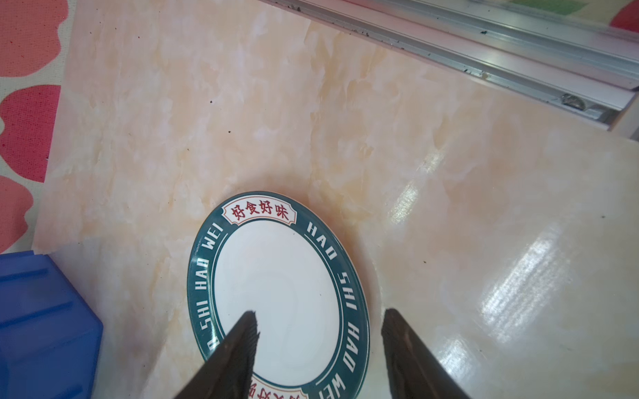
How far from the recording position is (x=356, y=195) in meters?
0.172

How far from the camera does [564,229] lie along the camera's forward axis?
0.412 feet

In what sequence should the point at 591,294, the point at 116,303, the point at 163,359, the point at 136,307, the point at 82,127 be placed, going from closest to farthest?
the point at 591,294
the point at 163,359
the point at 136,307
the point at 116,303
the point at 82,127

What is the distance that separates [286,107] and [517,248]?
184mm

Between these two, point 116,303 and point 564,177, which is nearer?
point 564,177

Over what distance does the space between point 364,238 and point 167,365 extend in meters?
0.289

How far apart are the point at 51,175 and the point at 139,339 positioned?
32.9cm

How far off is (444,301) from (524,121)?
111 mm

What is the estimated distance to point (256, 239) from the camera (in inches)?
8.19

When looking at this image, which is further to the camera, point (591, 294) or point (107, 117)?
point (107, 117)

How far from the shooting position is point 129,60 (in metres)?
0.292

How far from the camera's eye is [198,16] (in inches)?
9.28

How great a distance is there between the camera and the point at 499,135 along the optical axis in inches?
5.33

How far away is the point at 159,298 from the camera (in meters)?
0.286

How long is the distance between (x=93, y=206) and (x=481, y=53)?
1.611 ft

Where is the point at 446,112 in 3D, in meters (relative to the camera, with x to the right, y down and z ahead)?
(0.081, -0.052, 0.146)

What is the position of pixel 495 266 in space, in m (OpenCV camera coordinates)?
(0.105, 0.037, 0.139)

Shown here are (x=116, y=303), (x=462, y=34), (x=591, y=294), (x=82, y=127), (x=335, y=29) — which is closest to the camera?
(x=591, y=294)

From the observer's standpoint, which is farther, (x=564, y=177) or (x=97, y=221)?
(x=97, y=221)

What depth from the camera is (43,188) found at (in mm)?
422

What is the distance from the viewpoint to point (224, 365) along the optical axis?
6.7cm

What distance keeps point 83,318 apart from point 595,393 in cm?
53.1

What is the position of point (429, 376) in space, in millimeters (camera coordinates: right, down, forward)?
(29, 44, 64)
